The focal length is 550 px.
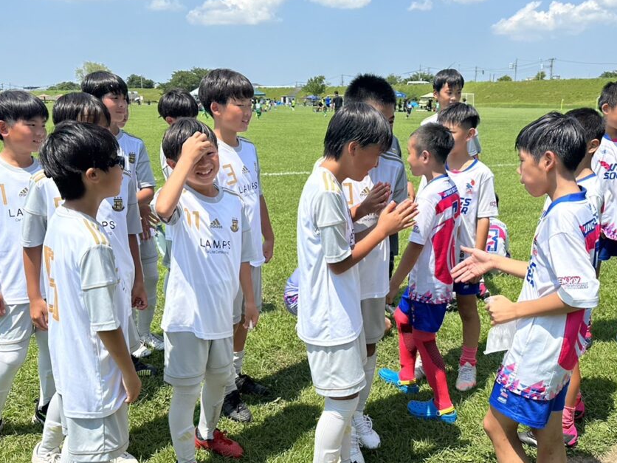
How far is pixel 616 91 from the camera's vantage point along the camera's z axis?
4.49m

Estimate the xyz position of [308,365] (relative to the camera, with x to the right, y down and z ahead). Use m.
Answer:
(0.00, 1.16, 4.79)

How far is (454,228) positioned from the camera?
147 inches

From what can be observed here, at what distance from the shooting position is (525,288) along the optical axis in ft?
8.76

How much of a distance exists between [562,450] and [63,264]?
7.97 feet

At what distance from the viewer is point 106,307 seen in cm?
225

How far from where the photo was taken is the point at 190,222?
2.86 metres

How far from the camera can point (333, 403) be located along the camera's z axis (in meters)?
2.73

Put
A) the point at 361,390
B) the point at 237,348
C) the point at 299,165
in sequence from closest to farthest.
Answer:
the point at 361,390
the point at 237,348
the point at 299,165

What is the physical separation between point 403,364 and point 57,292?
2.74 m

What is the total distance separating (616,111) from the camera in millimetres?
4487

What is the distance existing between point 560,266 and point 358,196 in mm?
1308

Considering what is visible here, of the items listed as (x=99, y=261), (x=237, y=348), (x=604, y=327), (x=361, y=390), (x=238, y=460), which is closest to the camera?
(x=99, y=261)

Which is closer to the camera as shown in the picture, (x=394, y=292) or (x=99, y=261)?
(x=99, y=261)

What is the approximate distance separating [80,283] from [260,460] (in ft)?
5.65

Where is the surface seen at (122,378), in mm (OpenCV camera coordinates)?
(-807, 640, 2451)

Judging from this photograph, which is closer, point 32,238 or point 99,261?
point 99,261

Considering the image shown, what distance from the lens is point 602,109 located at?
464cm

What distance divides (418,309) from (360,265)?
90 cm

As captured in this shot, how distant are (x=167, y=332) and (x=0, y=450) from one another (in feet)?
5.12

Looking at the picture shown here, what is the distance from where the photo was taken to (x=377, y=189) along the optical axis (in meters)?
2.69

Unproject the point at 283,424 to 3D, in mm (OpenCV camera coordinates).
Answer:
(-166, 1319, 3781)
